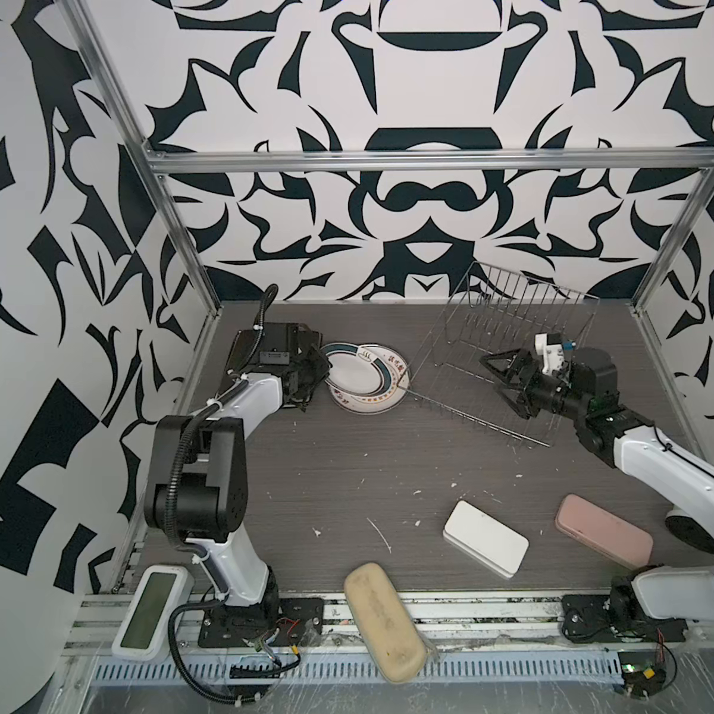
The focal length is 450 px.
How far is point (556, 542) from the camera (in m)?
0.849
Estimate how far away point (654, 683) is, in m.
0.725
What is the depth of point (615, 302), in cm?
128.1
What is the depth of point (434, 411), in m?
0.988
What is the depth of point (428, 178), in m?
1.024
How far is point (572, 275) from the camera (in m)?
1.230
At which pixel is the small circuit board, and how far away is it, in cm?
(643, 671), 71.8 cm
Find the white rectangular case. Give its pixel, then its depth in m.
(470, 531), 0.809 m
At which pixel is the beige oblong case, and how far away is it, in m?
(388, 629), 0.709 m
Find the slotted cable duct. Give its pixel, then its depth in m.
(478, 669), 0.716 m
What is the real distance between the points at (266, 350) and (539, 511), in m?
0.591
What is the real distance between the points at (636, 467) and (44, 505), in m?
0.873
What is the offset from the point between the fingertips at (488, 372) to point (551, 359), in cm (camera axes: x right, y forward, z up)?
10.4, -4.0, 2.6
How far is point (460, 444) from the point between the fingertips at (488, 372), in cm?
21.8
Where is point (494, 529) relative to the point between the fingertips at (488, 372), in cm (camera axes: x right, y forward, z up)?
0.6, -2.2, -28.1
